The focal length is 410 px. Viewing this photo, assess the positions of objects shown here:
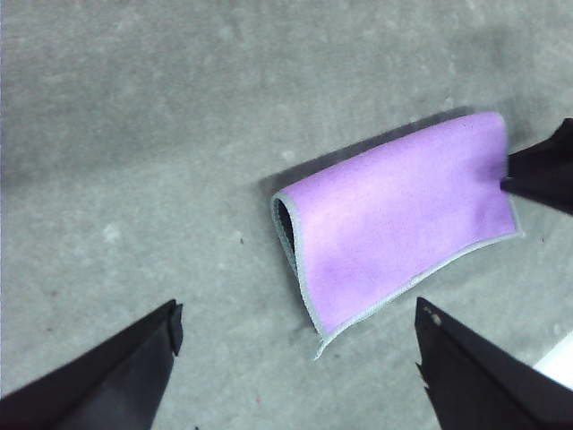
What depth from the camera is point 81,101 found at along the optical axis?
0.23 metres

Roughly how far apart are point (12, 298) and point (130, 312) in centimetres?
6.0

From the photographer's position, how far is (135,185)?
0.806ft

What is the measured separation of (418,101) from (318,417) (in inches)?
10.68

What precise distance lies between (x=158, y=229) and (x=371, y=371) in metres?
0.21

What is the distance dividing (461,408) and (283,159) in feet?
0.72

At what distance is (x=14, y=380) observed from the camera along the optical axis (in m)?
0.22

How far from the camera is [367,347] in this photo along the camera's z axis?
33.4cm

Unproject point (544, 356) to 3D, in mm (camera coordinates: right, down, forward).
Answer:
(276, 159, 456)

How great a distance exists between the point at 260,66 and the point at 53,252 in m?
0.17

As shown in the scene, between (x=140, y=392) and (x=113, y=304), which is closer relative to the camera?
(x=140, y=392)

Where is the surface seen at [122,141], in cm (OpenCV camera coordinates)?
(-10.4, -4.3, 24.1)

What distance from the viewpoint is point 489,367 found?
8.8 centimetres

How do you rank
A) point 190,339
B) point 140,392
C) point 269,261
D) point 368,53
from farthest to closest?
point 368,53, point 269,261, point 190,339, point 140,392

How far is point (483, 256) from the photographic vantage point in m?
0.40

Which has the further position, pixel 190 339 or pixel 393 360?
pixel 393 360

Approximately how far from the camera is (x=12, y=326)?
0.22 meters

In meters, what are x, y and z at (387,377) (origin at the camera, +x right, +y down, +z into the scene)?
(0.075, 0.138, 0.344)

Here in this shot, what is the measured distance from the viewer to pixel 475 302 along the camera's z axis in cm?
39.6

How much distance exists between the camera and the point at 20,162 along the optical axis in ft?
0.71

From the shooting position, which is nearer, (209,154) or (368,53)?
(209,154)

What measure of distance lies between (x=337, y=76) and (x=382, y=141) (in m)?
0.07

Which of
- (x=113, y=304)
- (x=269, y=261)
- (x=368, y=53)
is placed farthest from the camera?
(x=368, y=53)
